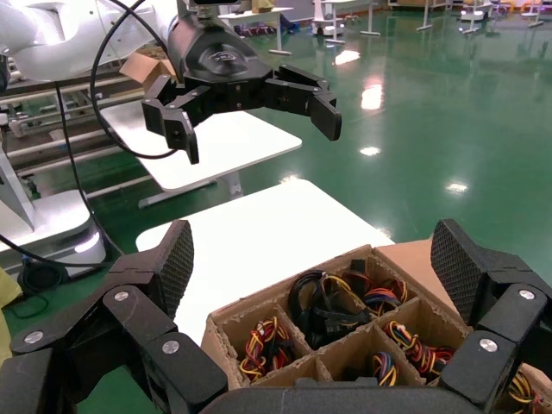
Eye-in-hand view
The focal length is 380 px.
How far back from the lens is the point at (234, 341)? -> approximately 19.0 inches
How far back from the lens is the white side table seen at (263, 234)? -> approximately 41.4 inches
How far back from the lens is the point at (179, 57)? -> approximately 14.5 inches
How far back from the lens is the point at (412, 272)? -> approximately 19.4 inches
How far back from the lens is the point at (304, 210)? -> approximately 44.5 inches
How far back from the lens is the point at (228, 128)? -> approximately 67.1 inches
